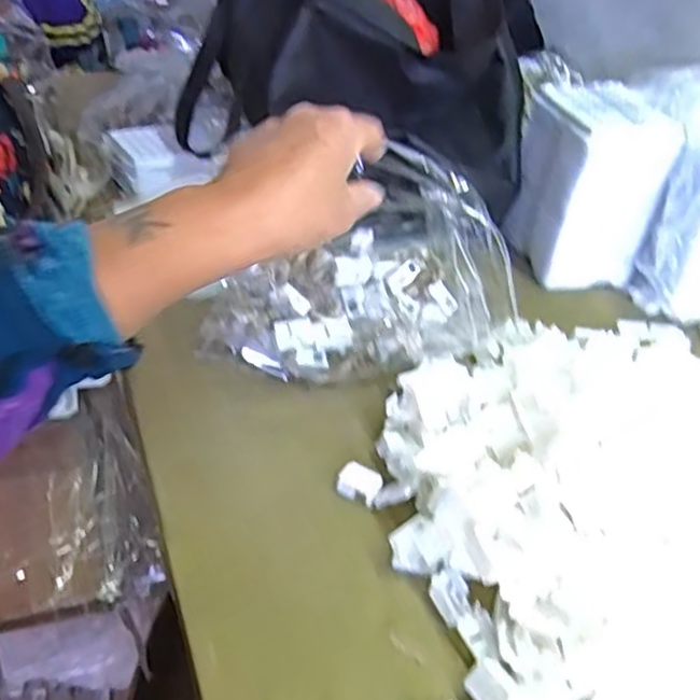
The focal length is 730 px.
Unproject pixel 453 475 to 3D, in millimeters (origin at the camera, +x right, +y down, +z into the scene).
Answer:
(60, 73, 422)

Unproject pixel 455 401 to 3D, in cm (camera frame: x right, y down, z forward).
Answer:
(7.1, 3.5, 49.4)

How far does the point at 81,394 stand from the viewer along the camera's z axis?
53.4 centimetres

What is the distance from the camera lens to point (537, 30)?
1.051m

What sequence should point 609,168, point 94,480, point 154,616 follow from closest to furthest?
point 94,480 < point 609,168 < point 154,616

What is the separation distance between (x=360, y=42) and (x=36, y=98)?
0.581m

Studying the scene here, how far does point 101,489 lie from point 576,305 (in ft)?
1.519

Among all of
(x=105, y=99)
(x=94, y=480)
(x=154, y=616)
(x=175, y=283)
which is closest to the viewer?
(x=175, y=283)

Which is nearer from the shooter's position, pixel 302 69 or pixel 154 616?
pixel 302 69

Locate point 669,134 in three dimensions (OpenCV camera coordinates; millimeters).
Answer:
(283, -191, 646)

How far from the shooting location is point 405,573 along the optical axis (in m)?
0.417

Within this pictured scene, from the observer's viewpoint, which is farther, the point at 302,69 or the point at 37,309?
the point at 302,69

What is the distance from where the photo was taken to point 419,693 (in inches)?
14.27

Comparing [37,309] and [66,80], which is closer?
[37,309]

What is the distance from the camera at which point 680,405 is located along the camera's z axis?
0.512 meters

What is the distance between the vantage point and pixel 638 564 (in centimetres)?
39.6

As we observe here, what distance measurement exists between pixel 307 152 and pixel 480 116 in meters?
0.421

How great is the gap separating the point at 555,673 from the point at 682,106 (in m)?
0.522

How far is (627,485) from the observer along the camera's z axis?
428 mm

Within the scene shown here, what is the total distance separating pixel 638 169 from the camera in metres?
0.654

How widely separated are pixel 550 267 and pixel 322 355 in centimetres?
28.6

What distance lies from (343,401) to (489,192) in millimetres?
321

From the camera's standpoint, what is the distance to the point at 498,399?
50.0cm
